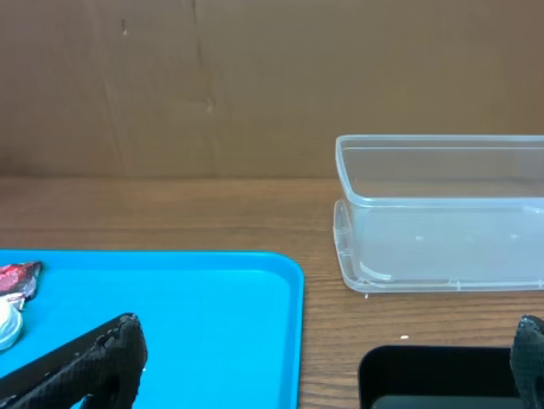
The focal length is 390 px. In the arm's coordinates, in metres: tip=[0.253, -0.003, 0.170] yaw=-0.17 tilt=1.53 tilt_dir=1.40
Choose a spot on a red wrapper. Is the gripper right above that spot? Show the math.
Red wrapper: pixel (10, 282)
Where the gripper would land: below the image
Error right in the image ≈ -0.297 m
Error up in the image ≈ 0.210 m
Image right, in the arm's axes = (cos(yaw), sin(yaw)) = (cos(-0.17), sin(-0.17)) = (0.986, -0.169)
Image up, in the arm's axes = (-sin(yaw), cos(yaw)) = (0.169, 0.986)
Move = error right · image right + error up · image up = -0.297 · (0.986, -0.169) + 0.210 · (0.169, 0.986) = (-0.257, 0.257) m
New position = tip + move = (0.253, -0.003) + (-0.257, 0.257) = (-0.004, 0.254) m
Distance to move = √((-0.257)² + 0.257²) = 0.363 m
Lined up (within 0.02 m)? 0.363 ≥ 0.02, so no
